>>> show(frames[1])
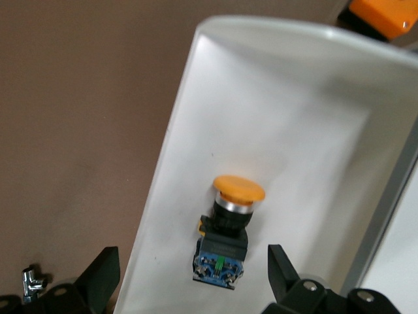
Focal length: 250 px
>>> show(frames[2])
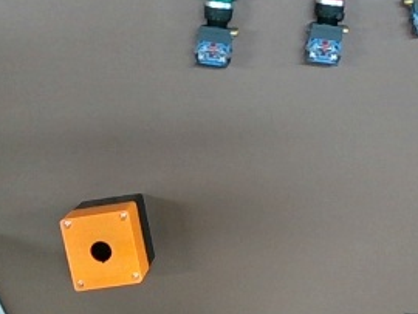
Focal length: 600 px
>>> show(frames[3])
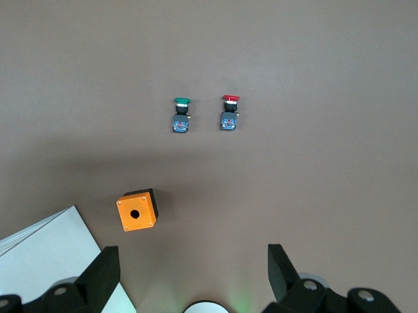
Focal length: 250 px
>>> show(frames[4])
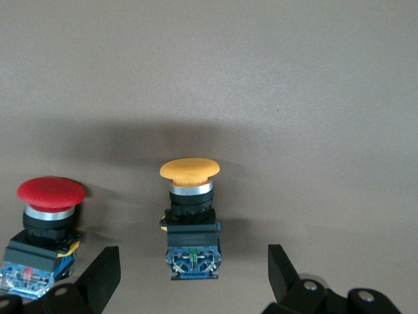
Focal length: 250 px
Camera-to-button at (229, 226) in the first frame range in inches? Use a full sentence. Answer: From the look of it, the button at (229, 226) in the first frame is 7.8 in from the camera.
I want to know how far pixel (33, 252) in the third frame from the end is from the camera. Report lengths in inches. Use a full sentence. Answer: The camera sees pixel (33, 252) in the third frame from the end at a depth of 27.8 in.
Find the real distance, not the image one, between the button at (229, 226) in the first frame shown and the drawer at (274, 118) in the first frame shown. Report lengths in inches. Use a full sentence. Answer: In the real scene, the button at (229, 226) in the first frame shown and the drawer at (274, 118) in the first frame shown are separated by 3.6 in, point to point.
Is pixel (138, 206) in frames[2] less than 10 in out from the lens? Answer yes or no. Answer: no
